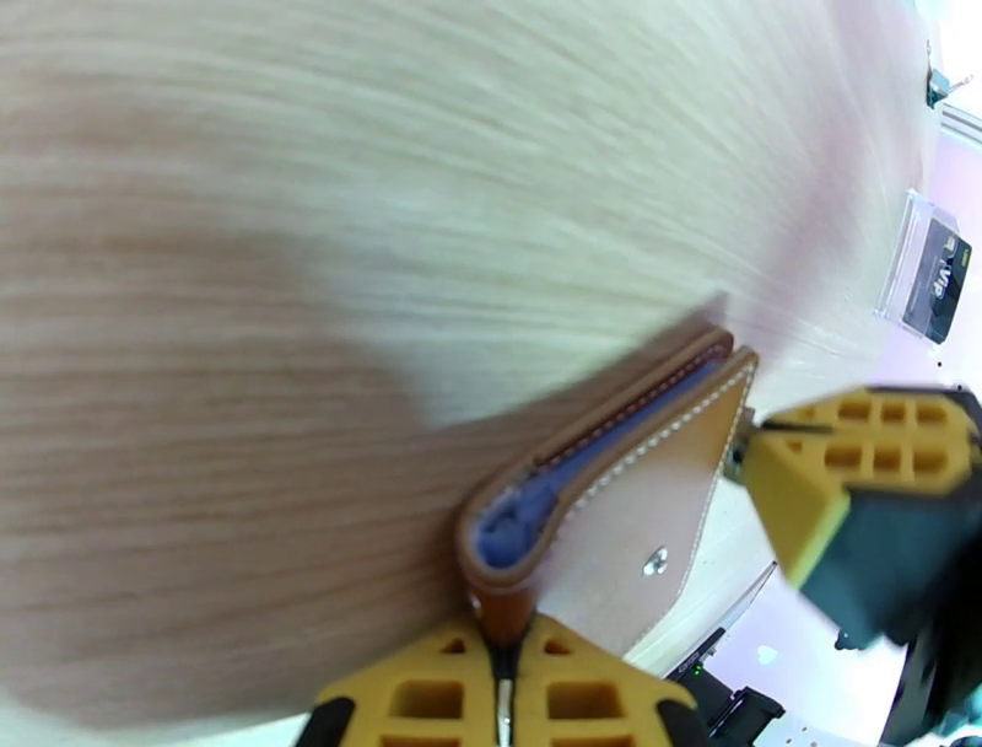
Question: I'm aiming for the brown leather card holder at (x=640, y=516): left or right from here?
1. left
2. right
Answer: 2.

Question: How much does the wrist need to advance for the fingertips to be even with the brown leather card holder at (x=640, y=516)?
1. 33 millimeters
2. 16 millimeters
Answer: 2.

